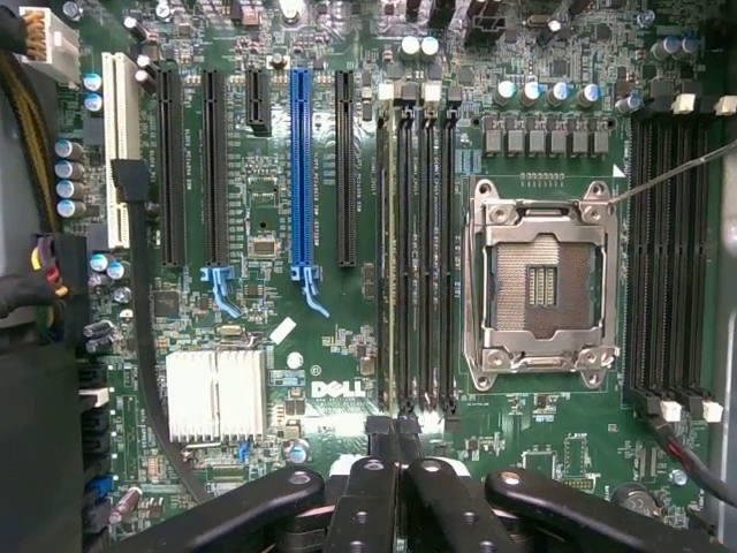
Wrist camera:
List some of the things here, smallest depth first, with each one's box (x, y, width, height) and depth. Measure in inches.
black cable: [112, 160, 99, 343], 7.6 in
black expansion slot: [245, 68, 27, 69], 8.1 in
black expansion slot: [157, 69, 30, 199], 8.1 in
black cable: [647, 416, 90, 91], 8.2 in
black expansion slot: [334, 70, 23, 197], 8.2 in
blue expansion slot: [290, 68, 39, 249], 8.2 in
black memory slot: [202, 70, 26, 196], 8.4 in
black memory slot: [396, 107, 17, 308], 8.5 in
green computer motherboard: [60, 0, 662, 539], 8.6 in
black memory slot: [684, 124, 25, 264], 8.7 in
black memory slot: [417, 109, 19, 301], 8.7 in
black memory slot: [438, 109, 19, 308], 8.7 in
black expansion slot: [625, 113, 86, 304], 8.8 in

